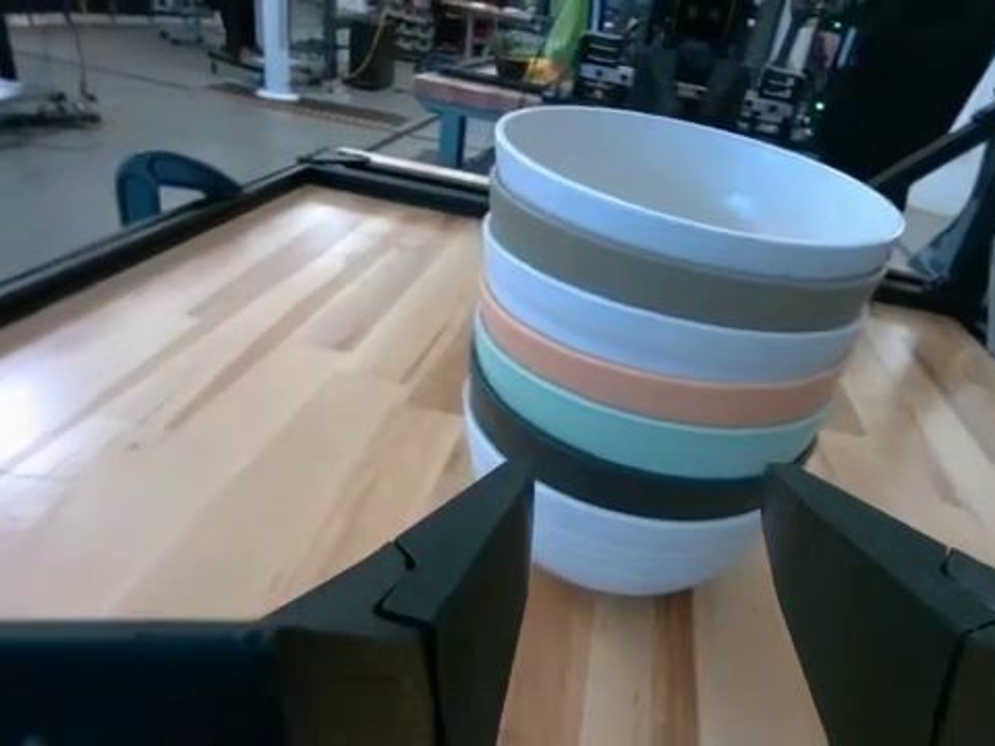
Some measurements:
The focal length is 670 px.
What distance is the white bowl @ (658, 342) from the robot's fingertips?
86 mm
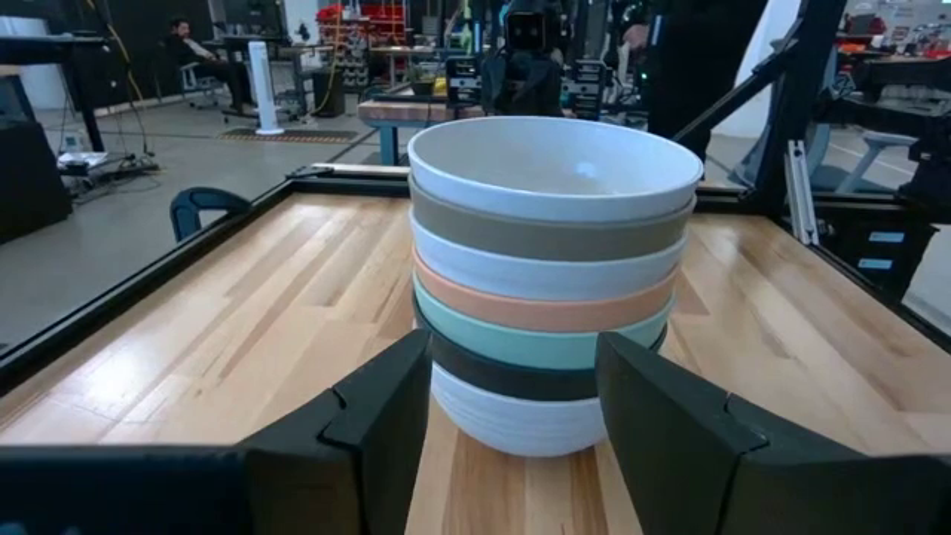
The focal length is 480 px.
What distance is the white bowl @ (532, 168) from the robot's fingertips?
231 mm
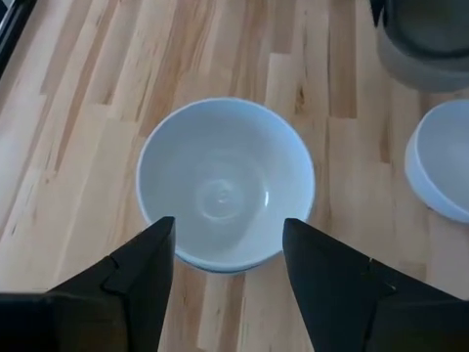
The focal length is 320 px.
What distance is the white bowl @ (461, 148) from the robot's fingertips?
433 mm
